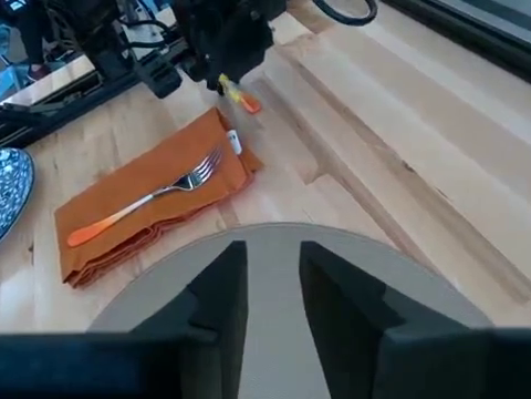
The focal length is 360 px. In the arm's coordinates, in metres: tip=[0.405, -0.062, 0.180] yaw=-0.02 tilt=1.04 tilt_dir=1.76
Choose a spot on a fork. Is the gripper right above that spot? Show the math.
Fork: pixel (193, 178)
Where the gripper would land: (350, 377)
Gap right in the picture: about -0.128 m
Gap up in the picture: about 0.196 m
Picture right, in the arm's axes = (cos(yaw), sin(yaw)) = (cos(-0.02), sin(-0.02)) = (1.000, -0.020)
Picture up, in the arm's axes = (-sin(yaw), cos(yaw)) = (0.020, 1.000)
Move = gap right * picture right + gap up * picture up = -0.128 * (1.000, -0.020) + 0.196 * (0.020, 1.000) = (-0.124, 0.199) m
New position = tip + move = (0.405, -0.062) + (-0.124, 0.199) = (0.281, 0.137) m
Distance to move = sqrt((-0.124)^2 + 0.199^2) = 0.234 m
Lined up (within 0.02 m)? 0.234 >= 0.02, so no
